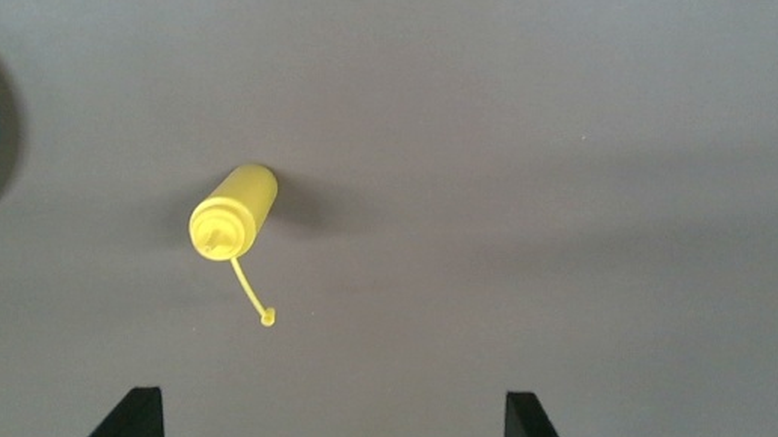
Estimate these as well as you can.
(1) pointing at the yellow squeeze bottle: required horizontal and vertical move
[centimeters]
Solution: 9.2 cm left, then 1.2 cm up
(2) The yellow squeeze bottle — how far ahead of the fingertips along the approach axis (centimeters)?
Solution: 25.2 cm
